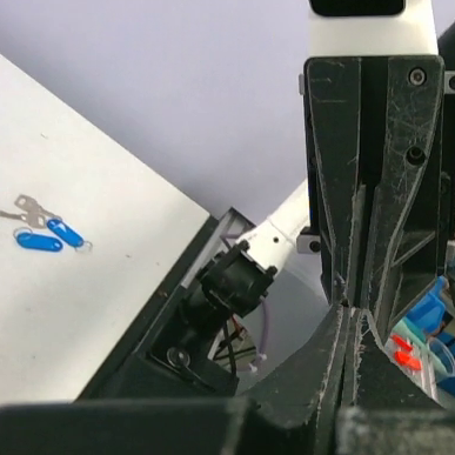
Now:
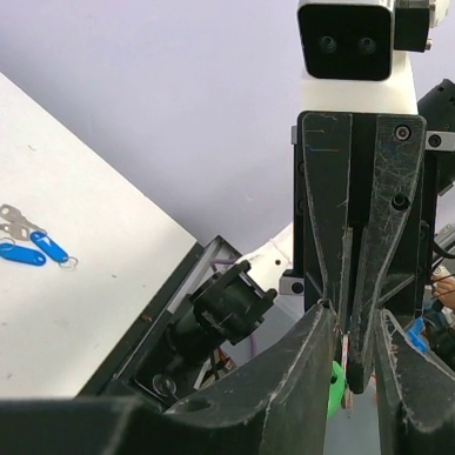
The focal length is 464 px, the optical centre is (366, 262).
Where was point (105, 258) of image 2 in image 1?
[119, 239]
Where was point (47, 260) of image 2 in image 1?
[64, 245]
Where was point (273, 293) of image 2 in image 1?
[273, 270]
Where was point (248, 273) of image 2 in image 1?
[248, 251]
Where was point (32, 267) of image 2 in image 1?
[50, 253]
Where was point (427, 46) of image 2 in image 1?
moved
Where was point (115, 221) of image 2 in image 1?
[128, 202]
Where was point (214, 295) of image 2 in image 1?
[217, 275]
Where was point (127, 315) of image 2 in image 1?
[142, 293]
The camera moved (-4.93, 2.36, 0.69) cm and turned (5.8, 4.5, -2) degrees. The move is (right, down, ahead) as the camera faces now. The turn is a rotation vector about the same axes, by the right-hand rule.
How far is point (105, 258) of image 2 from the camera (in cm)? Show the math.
Same point in image 1: (119, 239)
Lens distortion: small
Without the rotation = (119, 239) rotated by (-5.8, -4.5, 2) degrees = (71, 276)
Shift in x = 71 - 105 = -34 px
Pixels from centre = 71 - 366 = -295 px
Depth = (focal length · move right - pixels from centre · move ahead) / shift = (464 · (-4.93) - (-295) · 0.69) / (-34) = (-2287.52 - (-203.55)) / (-34) = -2083.97 / (-34) = 61.3 cm
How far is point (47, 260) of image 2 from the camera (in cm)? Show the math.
Same point in image 1: (64, 245)
Lens distortion: too large to triangulate
Depth by eye ≈ 52.8 cm
